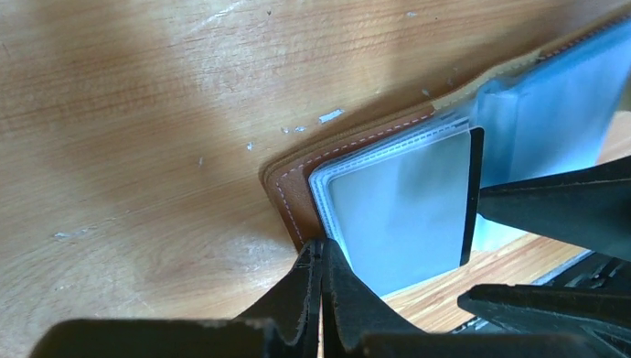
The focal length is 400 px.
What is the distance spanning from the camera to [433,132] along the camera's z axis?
0.433 feet

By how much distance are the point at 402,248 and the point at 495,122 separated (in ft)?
0.20

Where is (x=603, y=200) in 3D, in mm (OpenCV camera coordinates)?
(97, 7, 130)

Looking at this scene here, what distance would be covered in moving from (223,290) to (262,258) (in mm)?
18

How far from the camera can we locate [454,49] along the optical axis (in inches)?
5.28

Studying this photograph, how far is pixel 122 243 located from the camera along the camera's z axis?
112 millimetres

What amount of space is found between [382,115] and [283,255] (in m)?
0.06

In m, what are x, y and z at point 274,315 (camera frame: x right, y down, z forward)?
(-0.008, 0.027, 0.078)

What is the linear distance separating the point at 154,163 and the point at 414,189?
8.8 cm

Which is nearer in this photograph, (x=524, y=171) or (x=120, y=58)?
(x=120, y=58)

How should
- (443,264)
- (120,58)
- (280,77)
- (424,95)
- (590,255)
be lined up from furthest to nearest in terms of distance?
(590,255), (443,264), (424,95), (280,77), (120,58)

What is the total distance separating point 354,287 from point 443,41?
0.09 m

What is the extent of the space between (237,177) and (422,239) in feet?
0.27

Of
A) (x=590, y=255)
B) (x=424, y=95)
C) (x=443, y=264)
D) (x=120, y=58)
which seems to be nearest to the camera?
(x=120, y=58)

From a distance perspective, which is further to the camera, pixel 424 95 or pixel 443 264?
pixel 443 264

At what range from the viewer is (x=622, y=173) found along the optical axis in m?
0.12

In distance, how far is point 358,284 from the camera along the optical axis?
98mm

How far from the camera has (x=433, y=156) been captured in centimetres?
13.7

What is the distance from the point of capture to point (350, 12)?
108 millimetres

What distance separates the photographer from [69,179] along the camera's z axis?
3.75 inches

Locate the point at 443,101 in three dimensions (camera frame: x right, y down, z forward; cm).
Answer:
(4.3, -2.6, 13.5)

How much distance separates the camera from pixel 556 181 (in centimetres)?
13.6

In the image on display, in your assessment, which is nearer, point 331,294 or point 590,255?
point 331,294
